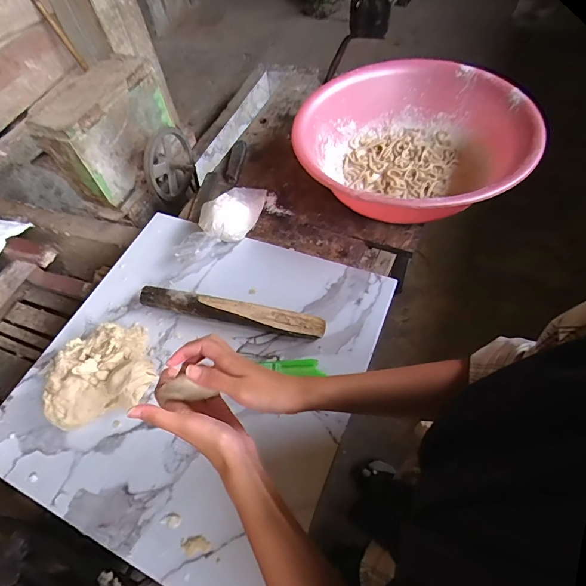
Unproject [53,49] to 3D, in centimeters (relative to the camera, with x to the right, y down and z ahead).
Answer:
(-101.9, -103.7, 155.8)

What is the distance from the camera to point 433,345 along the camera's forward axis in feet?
5.25

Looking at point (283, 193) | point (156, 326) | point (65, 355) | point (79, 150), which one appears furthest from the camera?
point (79, 150)

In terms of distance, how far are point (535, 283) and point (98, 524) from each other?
72.36 inches

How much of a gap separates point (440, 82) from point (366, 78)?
149 mm

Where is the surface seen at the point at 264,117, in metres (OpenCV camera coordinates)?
(-0.072, -0.438, 0.916)

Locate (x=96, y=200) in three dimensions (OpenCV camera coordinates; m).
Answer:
(-0.542, -0.255, 1.013)

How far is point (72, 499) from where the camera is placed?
0.48 metres

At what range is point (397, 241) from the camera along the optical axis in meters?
0.66

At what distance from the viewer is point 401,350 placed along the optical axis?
1564 mm

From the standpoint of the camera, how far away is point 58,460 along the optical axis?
1.668ft

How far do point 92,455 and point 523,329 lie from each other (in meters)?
1.66

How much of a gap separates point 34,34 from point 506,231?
6.928ft

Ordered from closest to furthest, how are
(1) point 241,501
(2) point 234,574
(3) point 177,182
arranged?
(1) point 241,501, (2) point 234,574, (3) point 177,182

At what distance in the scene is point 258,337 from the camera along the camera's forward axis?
57.6cm

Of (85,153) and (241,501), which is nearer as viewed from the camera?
(241,501)

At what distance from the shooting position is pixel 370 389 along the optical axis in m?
0.37

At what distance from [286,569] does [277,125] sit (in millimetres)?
851

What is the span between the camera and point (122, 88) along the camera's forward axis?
3.075 ft

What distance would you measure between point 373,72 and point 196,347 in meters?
0.68

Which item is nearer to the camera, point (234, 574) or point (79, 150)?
point (234, 574)

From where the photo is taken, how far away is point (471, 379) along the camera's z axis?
0.36 meters

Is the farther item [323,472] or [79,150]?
[79,150]
